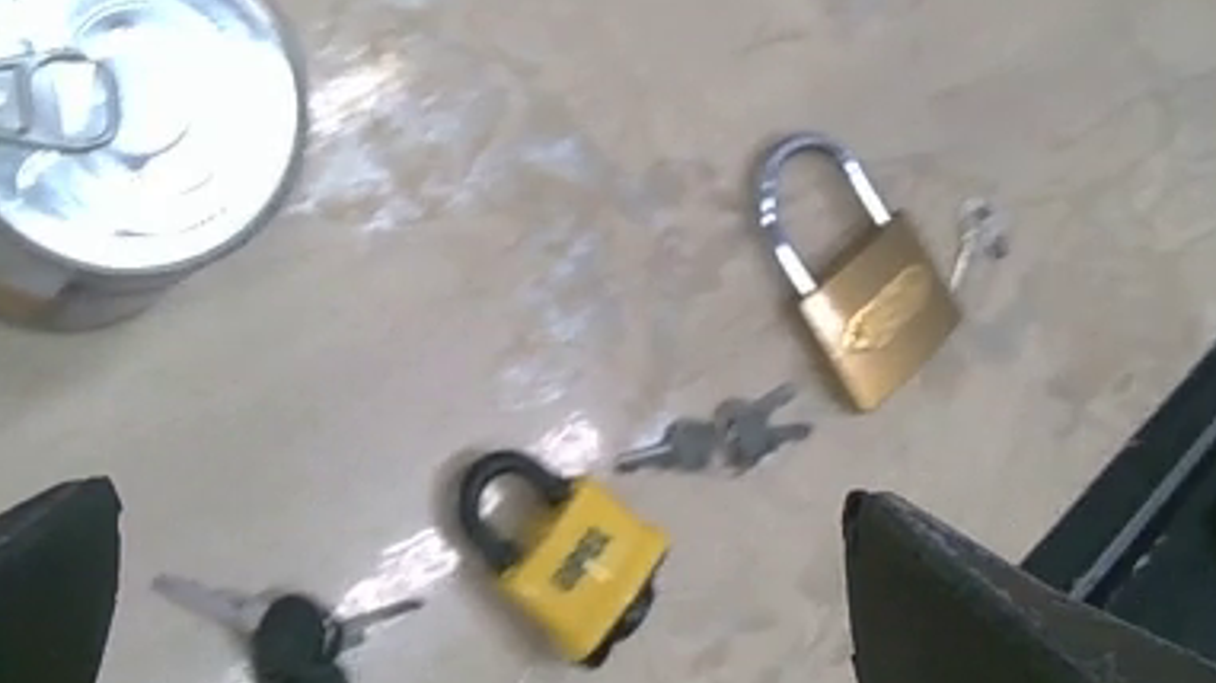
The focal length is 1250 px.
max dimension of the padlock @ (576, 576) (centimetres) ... 7.0
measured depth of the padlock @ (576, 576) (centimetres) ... 37.5
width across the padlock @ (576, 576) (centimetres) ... 4.4
